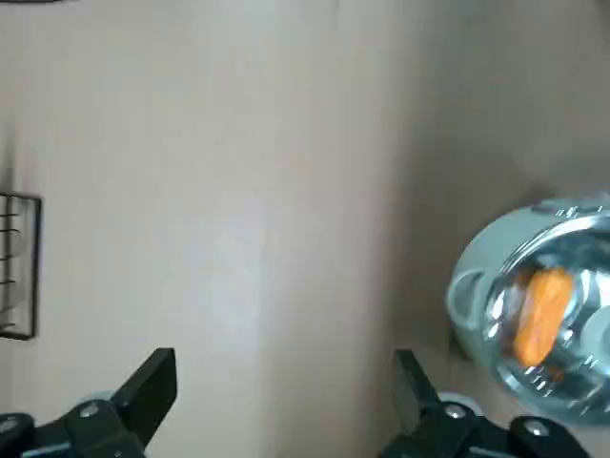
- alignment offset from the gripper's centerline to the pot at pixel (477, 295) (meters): right 0.196, down 0.050
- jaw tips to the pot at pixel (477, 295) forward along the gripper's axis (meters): 0.256
